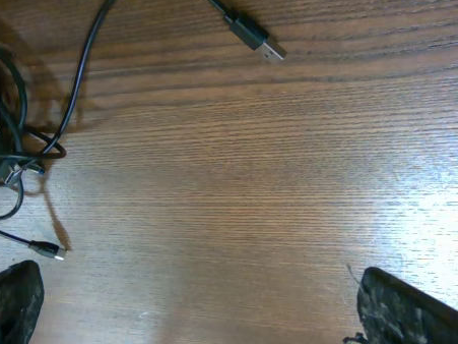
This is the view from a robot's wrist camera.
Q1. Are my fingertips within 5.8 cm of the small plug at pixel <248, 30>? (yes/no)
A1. No.

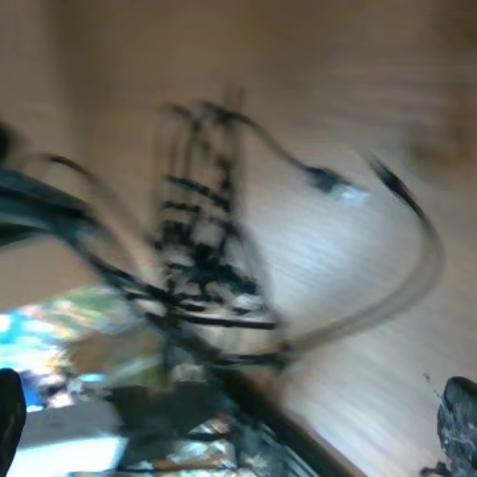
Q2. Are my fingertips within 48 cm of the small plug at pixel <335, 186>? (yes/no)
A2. Yes.

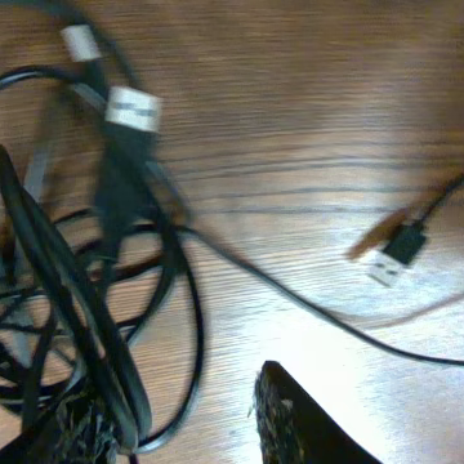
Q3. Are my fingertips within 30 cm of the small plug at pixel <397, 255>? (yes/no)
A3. Yes.

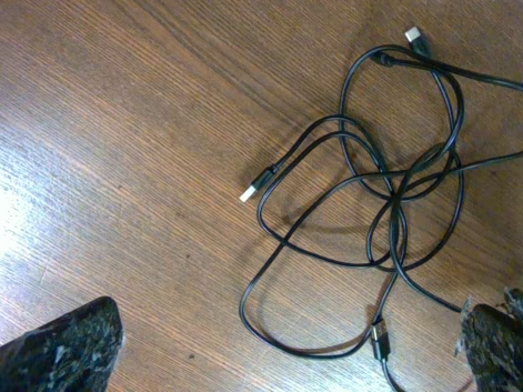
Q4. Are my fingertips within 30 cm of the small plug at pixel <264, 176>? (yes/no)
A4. Yes.

